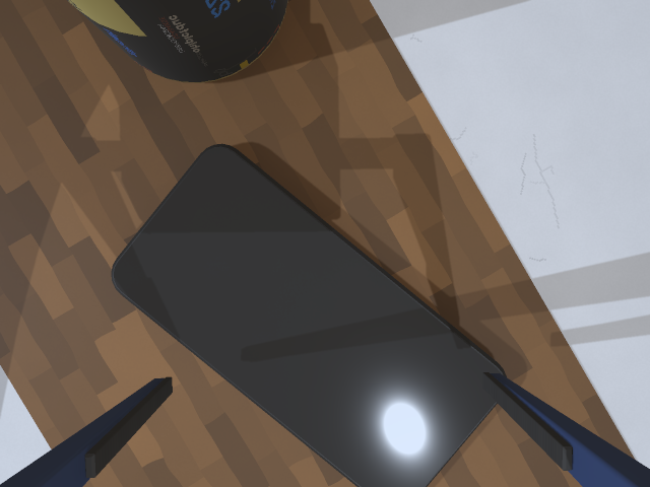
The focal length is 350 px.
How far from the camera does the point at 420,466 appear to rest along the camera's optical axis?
13.6 centimetres

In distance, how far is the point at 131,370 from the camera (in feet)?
0.47

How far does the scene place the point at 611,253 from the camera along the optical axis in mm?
142

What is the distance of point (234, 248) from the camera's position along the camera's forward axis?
0.14m

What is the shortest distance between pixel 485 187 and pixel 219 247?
4.27 inches

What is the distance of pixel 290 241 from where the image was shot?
0.13 meters

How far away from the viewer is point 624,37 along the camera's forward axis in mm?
140

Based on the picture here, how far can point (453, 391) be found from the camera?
0.14 meters

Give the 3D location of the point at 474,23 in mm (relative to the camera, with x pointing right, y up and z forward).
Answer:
(60, 88, 141)

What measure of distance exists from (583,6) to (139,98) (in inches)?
7.16

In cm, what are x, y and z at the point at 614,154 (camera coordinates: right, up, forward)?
(11.7, 3.6, 14.1)

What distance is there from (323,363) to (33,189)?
0.14m

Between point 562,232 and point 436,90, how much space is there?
77 millimetres

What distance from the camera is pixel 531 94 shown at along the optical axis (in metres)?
0.14

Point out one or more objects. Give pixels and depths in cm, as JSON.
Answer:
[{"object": "phone", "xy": [306, 324], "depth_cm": 13.5}]
